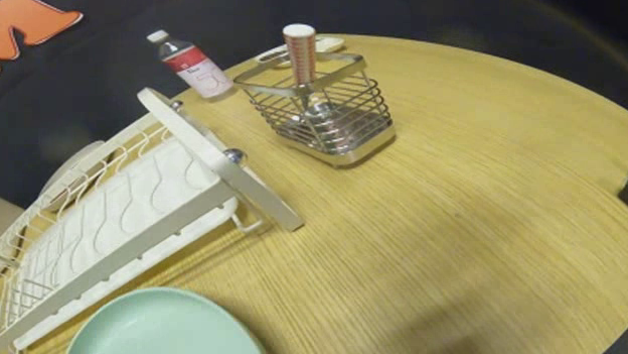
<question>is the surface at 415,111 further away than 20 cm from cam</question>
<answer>yes</answer>
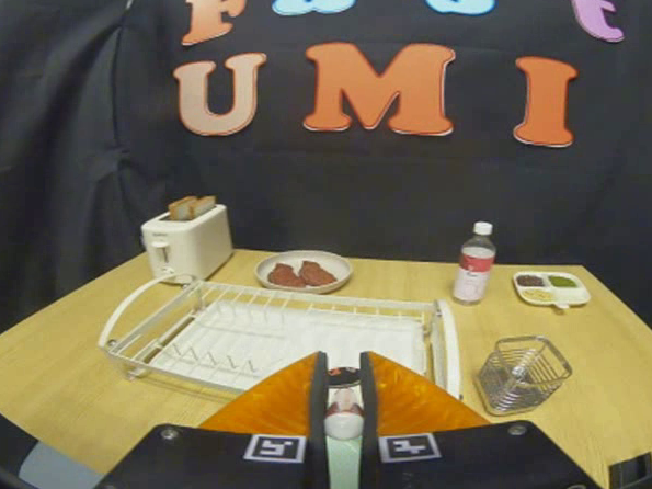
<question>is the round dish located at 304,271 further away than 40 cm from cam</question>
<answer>yes</answer>
